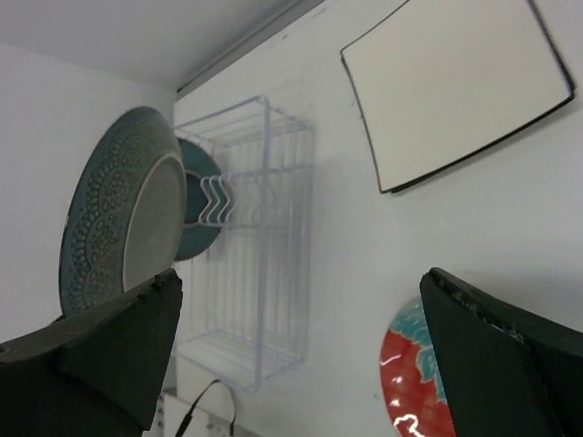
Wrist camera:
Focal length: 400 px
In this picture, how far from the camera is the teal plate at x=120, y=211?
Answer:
Roughly 289 mm
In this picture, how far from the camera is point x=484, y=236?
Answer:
Roughly 410 mm
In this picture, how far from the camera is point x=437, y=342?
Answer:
Roughly 130 mm
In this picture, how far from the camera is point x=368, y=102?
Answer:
Roughly 499 mm
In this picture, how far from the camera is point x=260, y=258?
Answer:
Roughly 670 mm
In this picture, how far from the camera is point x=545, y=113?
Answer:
Roughly 345 mm
